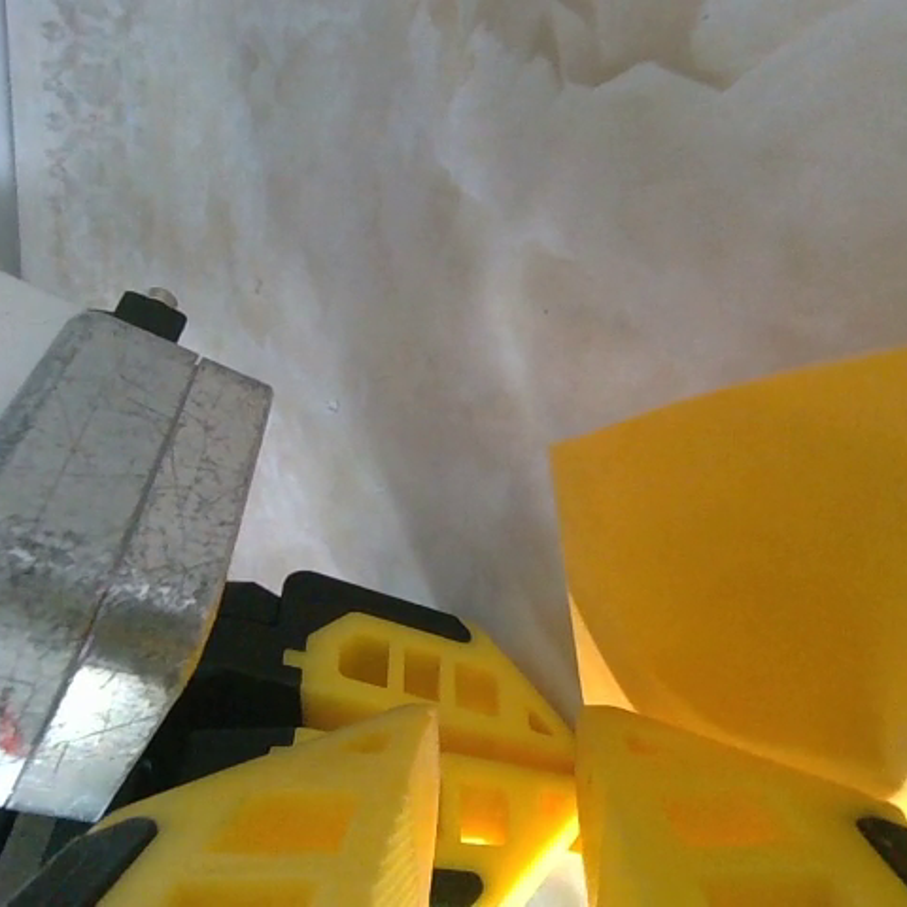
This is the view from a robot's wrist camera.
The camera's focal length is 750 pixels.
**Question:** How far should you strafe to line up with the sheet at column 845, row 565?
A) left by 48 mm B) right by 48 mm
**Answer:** B)

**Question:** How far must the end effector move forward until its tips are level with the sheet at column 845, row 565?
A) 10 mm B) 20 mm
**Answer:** B)

